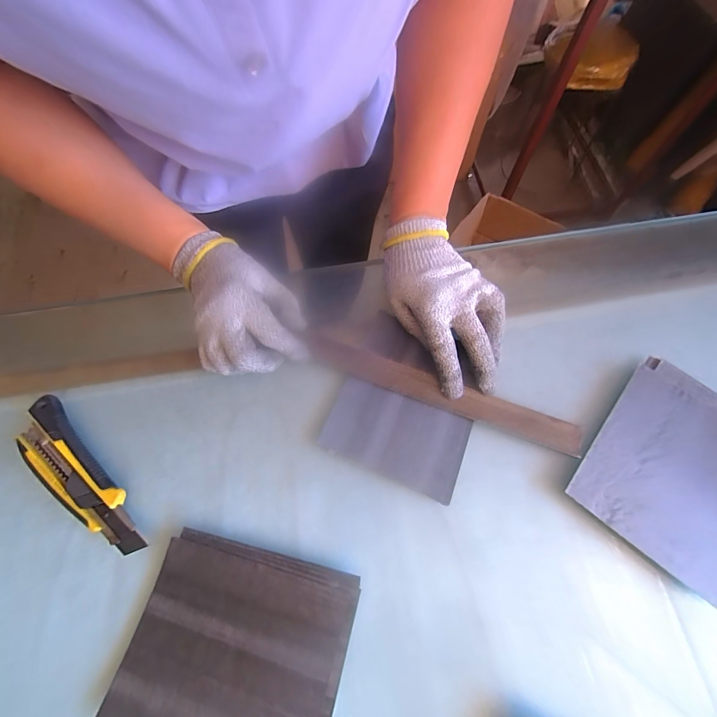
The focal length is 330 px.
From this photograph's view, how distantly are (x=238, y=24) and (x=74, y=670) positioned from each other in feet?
1.418

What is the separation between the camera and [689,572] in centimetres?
24.8

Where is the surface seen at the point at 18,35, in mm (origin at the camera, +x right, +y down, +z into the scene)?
(-164, -156, 159)

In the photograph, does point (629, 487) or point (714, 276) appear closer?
point (629, 487)

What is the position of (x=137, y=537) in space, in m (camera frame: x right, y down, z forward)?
(-0.175, 0.142, 0.260)

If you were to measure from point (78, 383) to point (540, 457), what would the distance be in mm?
437

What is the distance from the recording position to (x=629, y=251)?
1.192 ft

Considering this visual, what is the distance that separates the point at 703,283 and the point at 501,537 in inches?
13.27

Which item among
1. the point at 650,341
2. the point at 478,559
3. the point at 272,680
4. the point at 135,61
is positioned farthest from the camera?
the point at 650,341

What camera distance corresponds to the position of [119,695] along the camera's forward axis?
0.749ft

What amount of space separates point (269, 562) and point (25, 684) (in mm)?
193

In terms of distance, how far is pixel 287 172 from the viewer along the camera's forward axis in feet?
1.172

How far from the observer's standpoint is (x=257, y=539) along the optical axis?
270mm

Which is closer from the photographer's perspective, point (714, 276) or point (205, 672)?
point (205, 672)

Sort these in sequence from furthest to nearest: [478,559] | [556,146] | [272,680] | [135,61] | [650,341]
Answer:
[556,146] → [650,341] → [478,559] → [272,680] → [135,61]

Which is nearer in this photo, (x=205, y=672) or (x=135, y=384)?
(x=205, y=672)

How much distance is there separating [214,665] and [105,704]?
0.074 metres

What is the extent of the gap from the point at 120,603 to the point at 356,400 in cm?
24.3

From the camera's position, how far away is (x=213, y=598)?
0.246 m

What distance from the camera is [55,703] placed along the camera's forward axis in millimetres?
237

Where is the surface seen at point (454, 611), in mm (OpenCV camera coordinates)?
(75, 197, 257)

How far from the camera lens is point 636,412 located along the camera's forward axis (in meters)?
0.290

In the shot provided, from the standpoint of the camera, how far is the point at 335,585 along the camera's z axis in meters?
0.247
